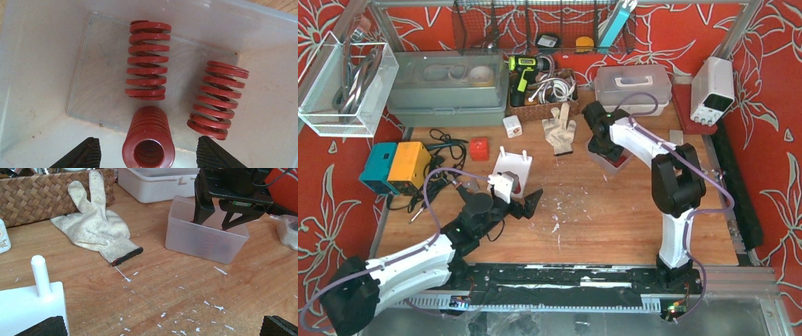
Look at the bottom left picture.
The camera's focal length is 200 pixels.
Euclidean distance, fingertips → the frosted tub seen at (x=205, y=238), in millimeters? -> Approximately 289 mm.
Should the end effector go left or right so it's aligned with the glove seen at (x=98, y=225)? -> Left.
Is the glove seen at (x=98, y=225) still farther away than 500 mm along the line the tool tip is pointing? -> No.
